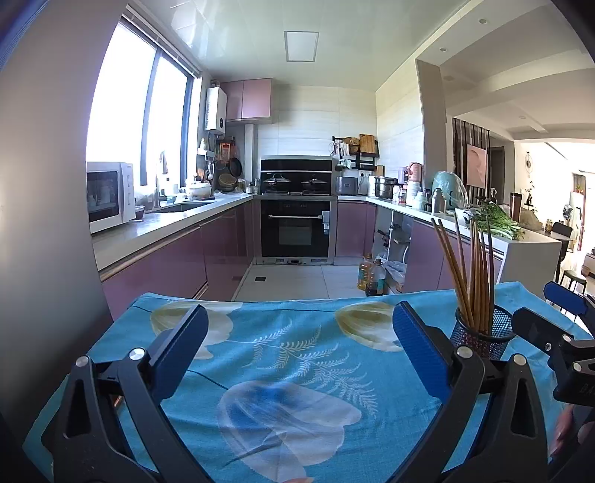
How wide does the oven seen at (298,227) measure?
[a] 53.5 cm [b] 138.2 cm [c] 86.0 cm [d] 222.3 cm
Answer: c
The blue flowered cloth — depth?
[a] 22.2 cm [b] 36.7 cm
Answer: a
